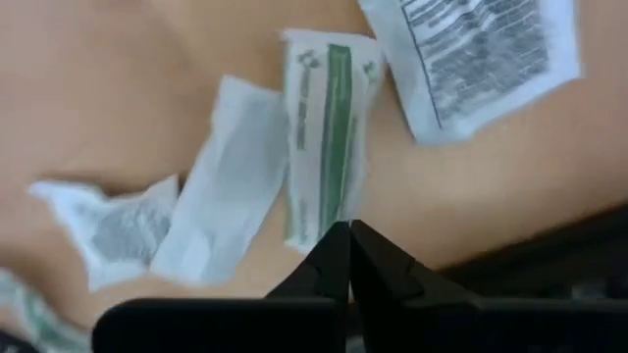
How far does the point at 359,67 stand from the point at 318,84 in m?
0.014

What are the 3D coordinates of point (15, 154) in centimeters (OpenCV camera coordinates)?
(-10.8, -0.9, 11.4)

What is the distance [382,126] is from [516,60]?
1.81 inches

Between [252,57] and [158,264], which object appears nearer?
[252,57]

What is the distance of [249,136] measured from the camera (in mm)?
112

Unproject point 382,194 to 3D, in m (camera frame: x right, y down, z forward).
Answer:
(0.029, 0.007, 0.135)

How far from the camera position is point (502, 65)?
10.0 cm

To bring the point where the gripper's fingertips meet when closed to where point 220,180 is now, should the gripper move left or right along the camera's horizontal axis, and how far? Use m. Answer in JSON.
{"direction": "left", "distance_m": 0.047}

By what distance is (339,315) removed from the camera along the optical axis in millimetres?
35

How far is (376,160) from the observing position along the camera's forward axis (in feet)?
0.405

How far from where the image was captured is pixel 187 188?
124 mm

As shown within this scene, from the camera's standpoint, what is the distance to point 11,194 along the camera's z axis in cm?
12.5

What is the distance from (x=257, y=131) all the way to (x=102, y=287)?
12.5 cm

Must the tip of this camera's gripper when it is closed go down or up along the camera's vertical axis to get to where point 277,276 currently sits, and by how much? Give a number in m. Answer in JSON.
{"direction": "down", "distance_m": 0.032}

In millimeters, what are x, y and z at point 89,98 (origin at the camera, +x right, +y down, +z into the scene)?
(-74, -26, 104)

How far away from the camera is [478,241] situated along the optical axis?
150mm

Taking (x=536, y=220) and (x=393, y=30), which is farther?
(x=536, y=220)

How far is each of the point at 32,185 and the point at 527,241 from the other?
214 mm

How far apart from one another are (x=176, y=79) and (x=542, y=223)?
0.163m

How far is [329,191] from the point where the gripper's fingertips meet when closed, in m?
0.021

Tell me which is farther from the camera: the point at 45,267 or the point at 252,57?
the point at 45,267

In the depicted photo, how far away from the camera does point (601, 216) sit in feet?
0.453

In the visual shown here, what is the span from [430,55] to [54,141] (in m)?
0.132

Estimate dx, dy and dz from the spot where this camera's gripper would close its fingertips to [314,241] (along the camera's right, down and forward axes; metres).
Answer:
(-0.010, 0.009, 0.030)

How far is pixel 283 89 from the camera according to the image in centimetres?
10.6
